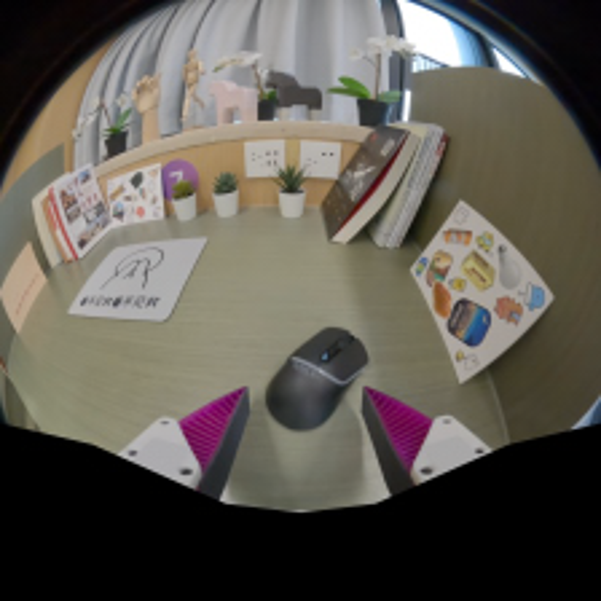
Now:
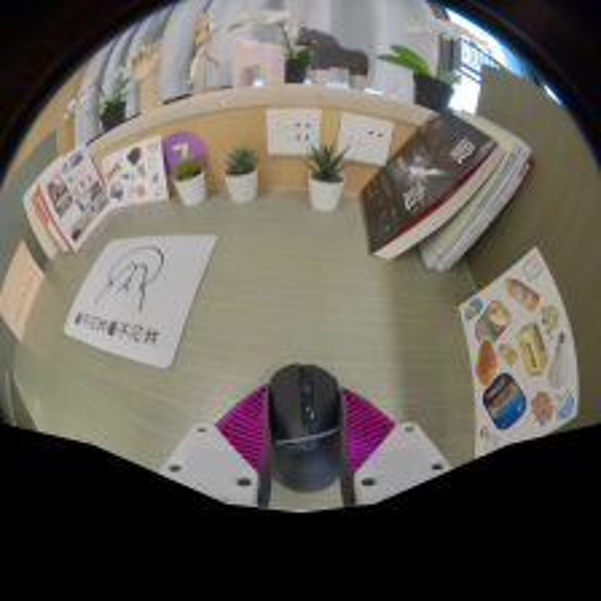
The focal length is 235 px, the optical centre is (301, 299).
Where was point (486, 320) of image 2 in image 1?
[433, 268]
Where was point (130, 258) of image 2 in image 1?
[134, 256]
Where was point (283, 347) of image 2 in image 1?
[260, 298]
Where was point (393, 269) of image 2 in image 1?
[349, 251]
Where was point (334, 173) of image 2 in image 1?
[296, 186]
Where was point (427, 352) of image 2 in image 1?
[383, 298]
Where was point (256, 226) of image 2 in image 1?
[238, 230]
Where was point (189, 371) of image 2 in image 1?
[183, 321]
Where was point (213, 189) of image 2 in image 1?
[202, 209]
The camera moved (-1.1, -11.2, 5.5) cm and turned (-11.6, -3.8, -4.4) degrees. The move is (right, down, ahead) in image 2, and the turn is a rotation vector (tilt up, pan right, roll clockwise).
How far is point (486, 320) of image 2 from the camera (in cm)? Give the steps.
In image 1: (433, 268)
Lens distortion: too large to triangulate
Estimated depth ~ 21.7 cm
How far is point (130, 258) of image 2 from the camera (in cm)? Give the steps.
In image 1: (134, 256)
Lens distortion: too large to triangulate
Estimated depth ~ 30.1 cm
